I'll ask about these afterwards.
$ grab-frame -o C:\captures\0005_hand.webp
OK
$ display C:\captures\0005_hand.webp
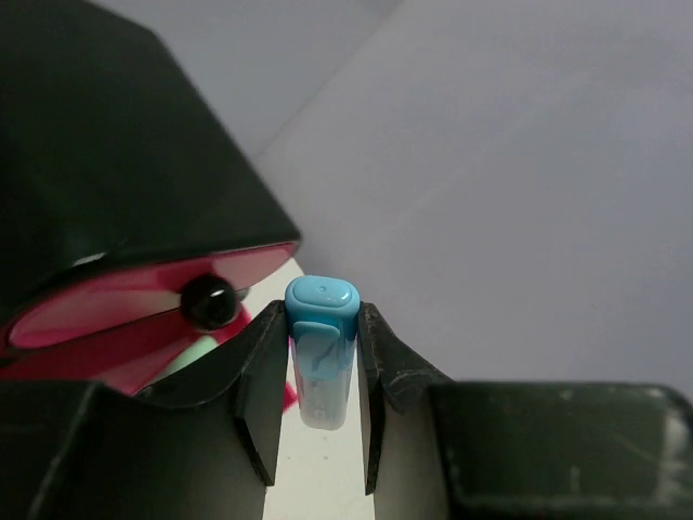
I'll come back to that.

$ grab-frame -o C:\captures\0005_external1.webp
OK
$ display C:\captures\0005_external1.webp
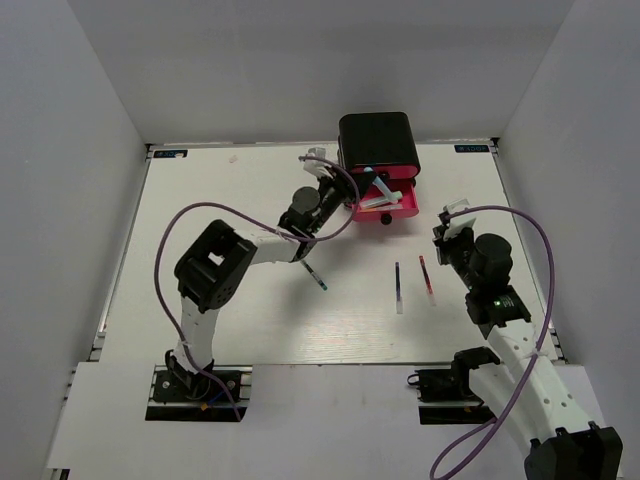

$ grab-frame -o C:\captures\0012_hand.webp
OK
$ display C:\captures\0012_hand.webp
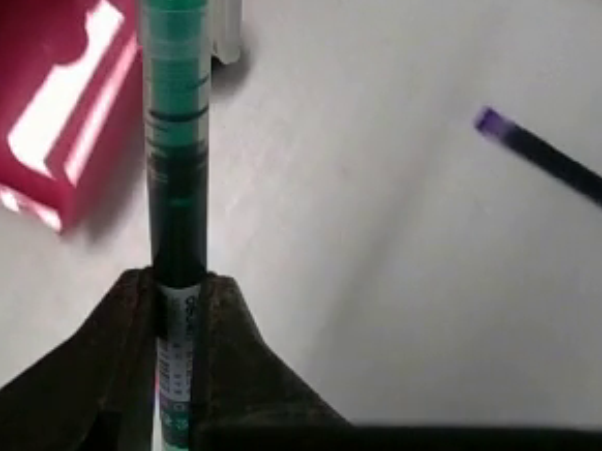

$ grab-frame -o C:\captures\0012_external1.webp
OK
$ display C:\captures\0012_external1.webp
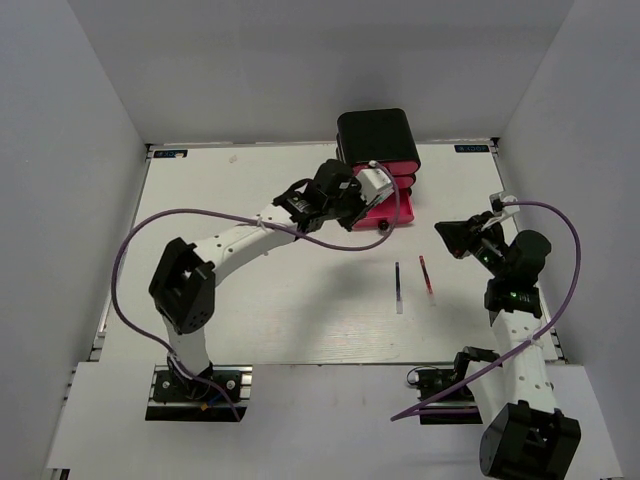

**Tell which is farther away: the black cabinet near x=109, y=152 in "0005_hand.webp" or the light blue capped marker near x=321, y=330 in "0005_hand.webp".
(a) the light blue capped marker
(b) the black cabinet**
(b)

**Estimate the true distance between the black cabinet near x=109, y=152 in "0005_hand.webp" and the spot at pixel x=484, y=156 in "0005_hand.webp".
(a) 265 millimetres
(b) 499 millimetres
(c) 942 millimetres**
(b)

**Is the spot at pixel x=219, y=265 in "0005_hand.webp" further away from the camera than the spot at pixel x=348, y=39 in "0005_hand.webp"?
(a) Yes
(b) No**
(b)

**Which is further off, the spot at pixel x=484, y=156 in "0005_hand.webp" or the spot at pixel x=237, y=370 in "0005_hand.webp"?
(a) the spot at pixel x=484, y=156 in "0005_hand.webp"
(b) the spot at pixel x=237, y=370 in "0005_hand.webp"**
(a)

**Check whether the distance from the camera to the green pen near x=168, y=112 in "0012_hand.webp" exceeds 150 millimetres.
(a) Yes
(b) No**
(b)

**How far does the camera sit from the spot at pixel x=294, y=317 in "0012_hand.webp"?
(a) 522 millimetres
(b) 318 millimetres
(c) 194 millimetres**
(b)

